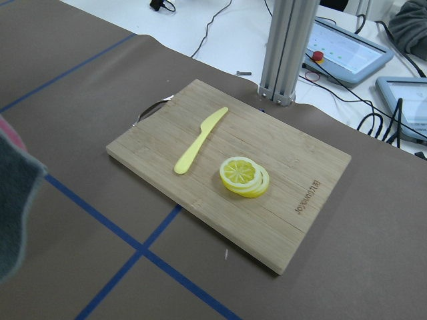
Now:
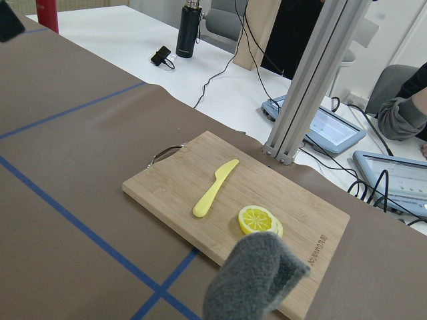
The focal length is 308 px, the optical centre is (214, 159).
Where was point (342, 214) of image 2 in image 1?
[342, 155]
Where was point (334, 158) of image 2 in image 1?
[352, 89]
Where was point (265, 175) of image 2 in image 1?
[257, 120]
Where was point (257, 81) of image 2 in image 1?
[265, 9]
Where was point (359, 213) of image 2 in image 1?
[365, 151]
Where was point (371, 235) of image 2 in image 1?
[375, 175]
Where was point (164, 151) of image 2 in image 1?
[150, 107]
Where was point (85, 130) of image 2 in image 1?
[73, 96]
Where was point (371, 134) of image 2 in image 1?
[399, 54]
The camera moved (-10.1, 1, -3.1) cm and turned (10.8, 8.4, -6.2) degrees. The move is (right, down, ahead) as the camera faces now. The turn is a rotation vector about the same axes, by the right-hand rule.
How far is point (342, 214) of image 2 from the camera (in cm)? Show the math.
Same point in image 1: (342, 155)
Lens distortion: small
Corrected for the turn = (342, 155) rotated by (-10.8, -8.4, 6.2) degrees = (290, 224)
Parallax in x = 290 - 342 = -52 px
Pixels from centre = 290 - 214 = 76 px
Depth = (focal length · move right - pixels from centre · move ahead) / parallax = (308 · (-10.1) - 76 · (-3.1)) / (-52) = (-3110.8 - (-235.6)) / (-52) = -2875.2 / (-52) = 55.3 cm
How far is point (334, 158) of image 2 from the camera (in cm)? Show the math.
Same point in image 1: (352, 89)
Lens distortion: small
Corrected for the turn = (352, 89) rotated by (-10.8, -8.4, 6.2) degrees = (302, 162)
Parallax in x = 302 - 334 = -32 px
Pixels from centre = 302 - 214 = 88 px
Depth = (focal length · move right - pixels from centre · move ahead) / parallax = (308 · (-10.1) - 88 · (-3.1)) / (-32) = (-3110.8 - (-272.8)) / (-32) = -2838 / (-32) = 88.7 cm
